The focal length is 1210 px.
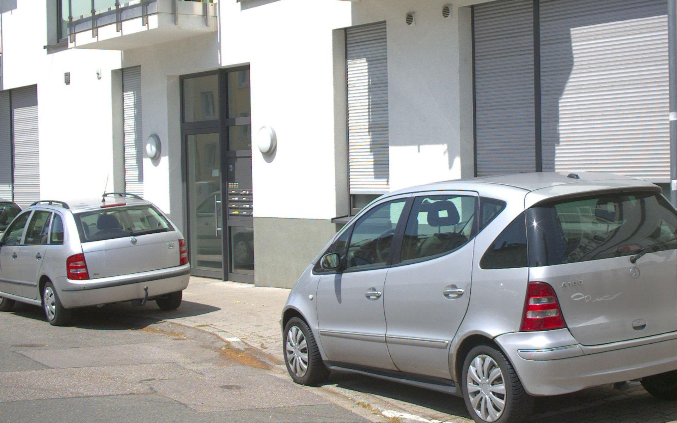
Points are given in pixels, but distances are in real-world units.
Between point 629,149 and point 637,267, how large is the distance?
178 inches

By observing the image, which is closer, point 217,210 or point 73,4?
point 217,210

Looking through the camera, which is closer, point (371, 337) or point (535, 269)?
point (535, 269)

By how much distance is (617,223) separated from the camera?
26.0ft

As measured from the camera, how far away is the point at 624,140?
1163 centimetres

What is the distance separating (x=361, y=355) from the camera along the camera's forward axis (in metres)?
8.94

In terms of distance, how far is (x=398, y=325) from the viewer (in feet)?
27.6

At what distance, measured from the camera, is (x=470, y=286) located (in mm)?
7715

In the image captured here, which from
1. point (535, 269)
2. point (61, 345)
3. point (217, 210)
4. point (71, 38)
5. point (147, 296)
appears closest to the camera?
point (535, 269)

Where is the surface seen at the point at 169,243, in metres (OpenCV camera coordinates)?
(-1.93, 0.42, 14.02)

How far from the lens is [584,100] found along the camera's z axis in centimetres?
1209

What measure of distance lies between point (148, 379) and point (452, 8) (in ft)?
18.6

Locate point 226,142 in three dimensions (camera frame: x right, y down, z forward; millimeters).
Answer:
(-1765, -1038, 19377)

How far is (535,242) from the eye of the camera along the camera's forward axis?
23.9ft

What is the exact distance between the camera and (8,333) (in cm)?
1348

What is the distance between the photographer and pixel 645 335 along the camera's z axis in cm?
735

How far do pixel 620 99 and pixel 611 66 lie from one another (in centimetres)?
34

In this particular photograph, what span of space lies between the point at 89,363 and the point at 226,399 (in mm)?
2430

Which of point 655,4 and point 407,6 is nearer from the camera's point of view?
point 655,4

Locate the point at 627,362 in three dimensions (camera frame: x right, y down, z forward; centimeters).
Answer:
(175, 93, 727)

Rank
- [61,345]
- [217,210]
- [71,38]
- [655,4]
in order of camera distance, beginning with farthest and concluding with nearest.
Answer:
[71,38] → [217,210] → [61,345] → [655,4]

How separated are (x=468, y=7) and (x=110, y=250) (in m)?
4.82

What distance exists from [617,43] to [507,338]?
17.3 ft
